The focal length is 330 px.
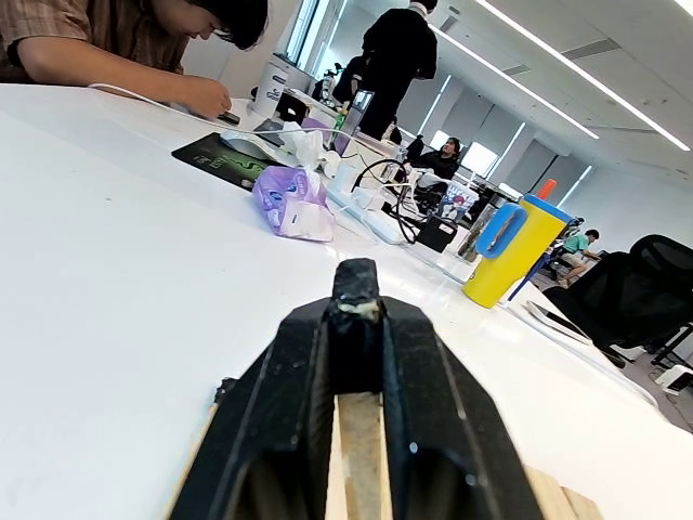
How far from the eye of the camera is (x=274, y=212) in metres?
0.457

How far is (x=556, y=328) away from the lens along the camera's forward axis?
2.358ft

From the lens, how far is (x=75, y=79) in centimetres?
56.6

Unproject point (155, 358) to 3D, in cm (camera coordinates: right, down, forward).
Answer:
(-12.7, 4.8, 21.0)

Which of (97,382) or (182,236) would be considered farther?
(182,236)

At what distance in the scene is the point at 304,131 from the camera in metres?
0.855

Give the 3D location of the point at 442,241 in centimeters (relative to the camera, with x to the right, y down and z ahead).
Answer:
(21.9, -10.4, 80.1)

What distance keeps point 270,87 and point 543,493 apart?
135.7 centimetres

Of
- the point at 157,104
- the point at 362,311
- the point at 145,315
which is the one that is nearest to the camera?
the point at 362,311

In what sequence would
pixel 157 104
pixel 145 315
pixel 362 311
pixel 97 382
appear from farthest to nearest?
pixel 157 104 → pixel 145 315 → pixel 97 382 → pixel 362 311

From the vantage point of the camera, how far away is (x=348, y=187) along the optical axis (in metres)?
0.742

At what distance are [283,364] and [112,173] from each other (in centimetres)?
42.3

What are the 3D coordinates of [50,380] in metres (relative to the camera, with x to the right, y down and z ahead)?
(-0.159, 0.051, 0.171)

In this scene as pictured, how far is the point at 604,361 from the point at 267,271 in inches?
29.04

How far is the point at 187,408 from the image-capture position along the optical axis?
194 mm

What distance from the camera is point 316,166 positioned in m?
0.867

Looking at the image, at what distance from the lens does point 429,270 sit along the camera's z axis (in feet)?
2.158

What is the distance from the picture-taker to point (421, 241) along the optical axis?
0.809 metres

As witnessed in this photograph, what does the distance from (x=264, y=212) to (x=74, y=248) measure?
0.254 meters

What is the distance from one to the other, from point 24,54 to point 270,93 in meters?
0.771

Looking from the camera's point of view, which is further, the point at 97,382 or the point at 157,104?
the point at 157,104

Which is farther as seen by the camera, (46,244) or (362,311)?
(46,244)

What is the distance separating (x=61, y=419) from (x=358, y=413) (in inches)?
6.50
